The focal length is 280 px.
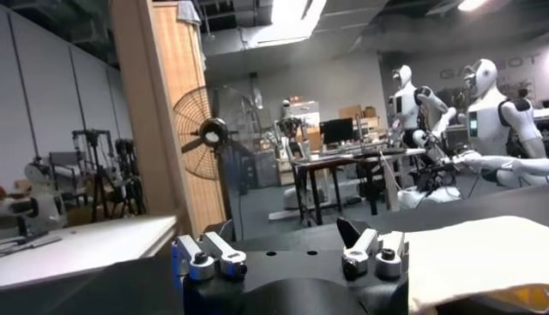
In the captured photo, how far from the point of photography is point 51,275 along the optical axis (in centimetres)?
61.4

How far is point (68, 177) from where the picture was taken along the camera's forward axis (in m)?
4.36

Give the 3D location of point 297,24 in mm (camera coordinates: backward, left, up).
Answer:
(-6071, -481, 2897)

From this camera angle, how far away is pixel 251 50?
6513mm

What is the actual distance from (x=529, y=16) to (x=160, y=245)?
9.23 meters

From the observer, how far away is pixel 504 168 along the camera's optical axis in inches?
59.07

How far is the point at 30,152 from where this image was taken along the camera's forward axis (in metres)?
3.98

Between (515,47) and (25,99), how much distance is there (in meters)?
9.88

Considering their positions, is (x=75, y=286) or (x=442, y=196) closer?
(x=75, y=286)

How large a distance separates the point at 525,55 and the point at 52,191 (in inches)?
367.29

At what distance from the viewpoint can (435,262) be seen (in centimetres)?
36.4

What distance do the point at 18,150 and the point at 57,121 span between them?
96.9 cm

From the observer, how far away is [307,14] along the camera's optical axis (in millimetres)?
5762

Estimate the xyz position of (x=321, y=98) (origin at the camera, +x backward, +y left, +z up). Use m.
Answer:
(-7.264, -1.192, 1.531)

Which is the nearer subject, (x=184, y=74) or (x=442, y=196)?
(x=184, y=74)

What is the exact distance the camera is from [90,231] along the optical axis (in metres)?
1.00

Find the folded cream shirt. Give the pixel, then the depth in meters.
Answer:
[480,257], 0.354 meters

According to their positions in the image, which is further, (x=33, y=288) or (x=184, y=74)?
(x=184, y=74)
